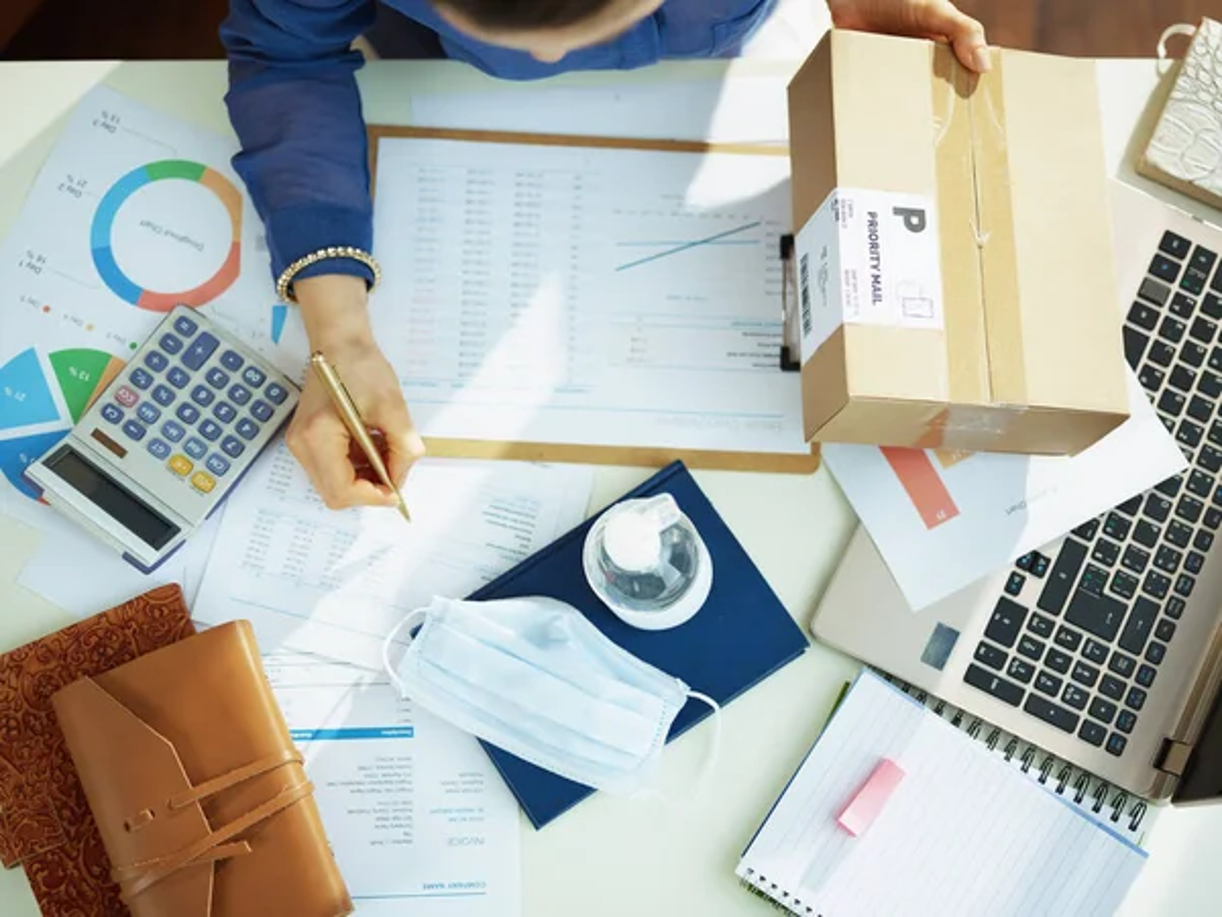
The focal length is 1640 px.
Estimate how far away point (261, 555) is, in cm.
105.1
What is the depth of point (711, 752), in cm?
103.3
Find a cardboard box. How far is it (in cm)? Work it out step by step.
Pixel: (952, 251)
Edge pixels: (903, 39), (1001, 451)
Apparent span = √((1001 - 903)² + (451 - 39)²) = 423 px
True span ≈ 24.6 cm
Distance = focal length · true span / apparent span = 1640 · 24.6 / 423 = 95.4 cm
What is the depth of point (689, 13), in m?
1.068
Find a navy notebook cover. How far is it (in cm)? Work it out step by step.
Pixel: (679, 651)
Edge pixels: (491, 757), (748, 561)
Apparent span = √((748 - 491)² + (757 - 561)²) = 323 px
True span ≈ 20.4 cm
Distance = focal length · true span / apparent span = 1640 · 20.4 / 323 = 103.6 cm
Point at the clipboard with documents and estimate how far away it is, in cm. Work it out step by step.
Pixel: (587, 298)
Edge pixels: (375, 229), (799, 380)
Apparent span = √((799 - 375)² + (380 - 229)²) = 450 px
True span ≈ 29.9 cm
Distance = focal length · true span / apparent span = 1640 · 29.9 / 450 = 109.0 cm
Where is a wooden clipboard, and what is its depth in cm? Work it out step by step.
Pixel: (593, 451)
Edge pixels: (487, 133), (667, 463)
Apparent span = √((667 - 487)² + (463 - 133)²) = 376 px
True span ≈ 24.4 cm
Distance = focal length · true span / apparent span = 1640 · 24.4 / 376 = 106.4 cm
